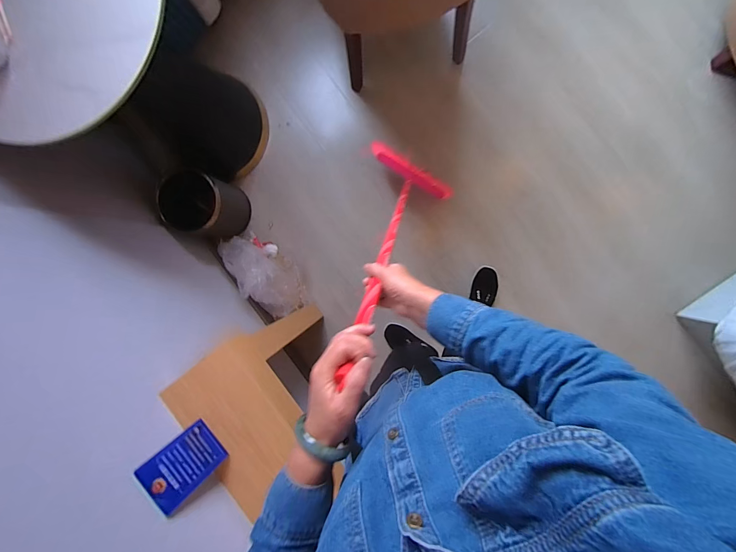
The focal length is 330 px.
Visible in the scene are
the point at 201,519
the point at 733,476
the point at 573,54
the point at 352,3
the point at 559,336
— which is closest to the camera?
the point at 733,476

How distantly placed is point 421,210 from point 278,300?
0.640 m

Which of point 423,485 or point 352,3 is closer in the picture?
point 423,485

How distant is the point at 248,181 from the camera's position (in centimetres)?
135.5

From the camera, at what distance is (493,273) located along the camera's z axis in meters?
1.200

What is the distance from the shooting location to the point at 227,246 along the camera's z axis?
4.200 feet

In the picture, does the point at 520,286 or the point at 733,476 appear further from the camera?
the point at 520,286

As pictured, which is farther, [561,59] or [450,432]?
[561,59]

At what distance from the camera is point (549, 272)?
1258 mm

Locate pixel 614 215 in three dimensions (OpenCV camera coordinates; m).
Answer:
(0.880, -0.216, 1.176)

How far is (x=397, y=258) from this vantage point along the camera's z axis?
1.213 metres

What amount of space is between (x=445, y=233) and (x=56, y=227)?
44.61 inches

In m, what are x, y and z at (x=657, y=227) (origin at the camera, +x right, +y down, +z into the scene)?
(0.990, -0.167, 1.126)

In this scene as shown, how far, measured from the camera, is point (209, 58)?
1164mm

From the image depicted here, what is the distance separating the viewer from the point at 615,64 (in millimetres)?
1104

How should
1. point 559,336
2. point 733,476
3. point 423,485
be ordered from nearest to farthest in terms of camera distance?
point 733,476 < point 423,485 < point 559,336

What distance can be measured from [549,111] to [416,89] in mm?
481

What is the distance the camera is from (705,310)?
99.8cm

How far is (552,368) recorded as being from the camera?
353 mm

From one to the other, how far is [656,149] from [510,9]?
2.222ft

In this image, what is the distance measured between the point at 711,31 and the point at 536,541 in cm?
152.9

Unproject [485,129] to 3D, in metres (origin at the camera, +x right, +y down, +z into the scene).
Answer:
(0.444, -0.550, 1.240)

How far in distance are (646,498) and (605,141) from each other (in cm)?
134.8
